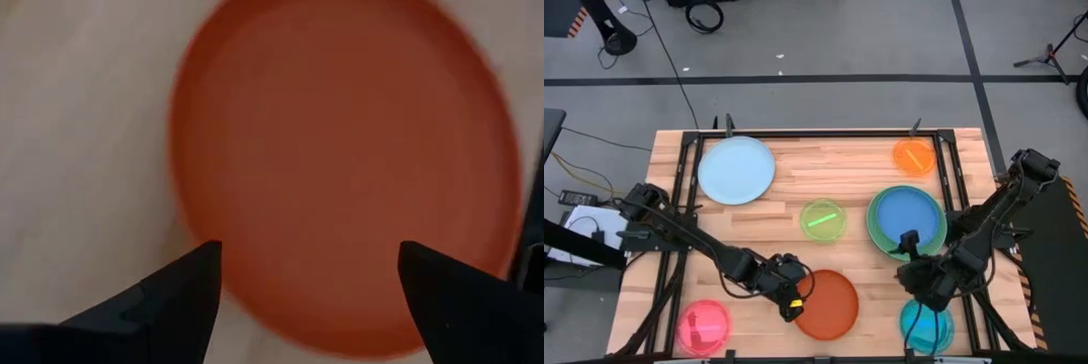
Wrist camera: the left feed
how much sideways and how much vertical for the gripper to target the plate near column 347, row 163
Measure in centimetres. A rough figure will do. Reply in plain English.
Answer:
Shift 2cm to the right and 1cm up.
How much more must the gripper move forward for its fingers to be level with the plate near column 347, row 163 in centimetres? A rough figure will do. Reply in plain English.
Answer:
Approx. 9cm.
